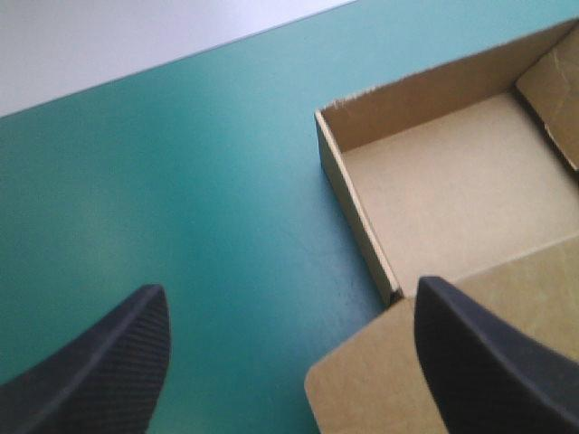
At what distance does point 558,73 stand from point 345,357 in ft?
1.16

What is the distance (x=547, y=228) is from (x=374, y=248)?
0.20 m

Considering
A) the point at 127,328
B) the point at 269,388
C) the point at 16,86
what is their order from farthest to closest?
the point at 16,86, the point at 269,388, the point at 127,328

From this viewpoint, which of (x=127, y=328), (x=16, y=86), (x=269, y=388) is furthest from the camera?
(x=16, y=86)

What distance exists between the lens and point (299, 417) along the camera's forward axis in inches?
16.06

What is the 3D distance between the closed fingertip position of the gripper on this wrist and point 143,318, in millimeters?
39

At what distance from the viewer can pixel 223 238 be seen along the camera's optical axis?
490 mm

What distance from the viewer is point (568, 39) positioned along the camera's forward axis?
441 mm

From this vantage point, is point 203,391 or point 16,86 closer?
point 203,391

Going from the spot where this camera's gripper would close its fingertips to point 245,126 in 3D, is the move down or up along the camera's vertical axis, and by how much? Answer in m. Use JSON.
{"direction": "up", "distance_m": 0.116}

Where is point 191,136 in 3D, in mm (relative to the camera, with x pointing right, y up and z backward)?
(-116, 71, -551)

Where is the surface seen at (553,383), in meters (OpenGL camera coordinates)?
(0.041, -0.029, -0.069)

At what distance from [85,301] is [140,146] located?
192 mm

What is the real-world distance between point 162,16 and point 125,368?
647 millimetres

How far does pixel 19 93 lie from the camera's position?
0.62 m

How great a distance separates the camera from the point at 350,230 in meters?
0.47

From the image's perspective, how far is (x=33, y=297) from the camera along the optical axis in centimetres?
49.2

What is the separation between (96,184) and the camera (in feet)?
1.77

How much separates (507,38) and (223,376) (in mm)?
504

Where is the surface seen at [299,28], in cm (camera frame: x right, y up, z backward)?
(1.9, 22.2, -59.9)

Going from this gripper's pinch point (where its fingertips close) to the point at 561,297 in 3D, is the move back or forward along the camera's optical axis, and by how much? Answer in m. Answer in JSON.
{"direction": "forward", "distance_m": 0.213}

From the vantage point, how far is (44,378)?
7.6 centimetres

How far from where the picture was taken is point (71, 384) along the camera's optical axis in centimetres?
7.3

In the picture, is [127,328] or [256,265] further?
[256,265]

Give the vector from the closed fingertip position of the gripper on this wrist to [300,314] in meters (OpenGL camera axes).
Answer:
(0.013, -0.088, -0.325)

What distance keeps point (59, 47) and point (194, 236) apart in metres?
0.38

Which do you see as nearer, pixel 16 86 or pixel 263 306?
pixel 263 306
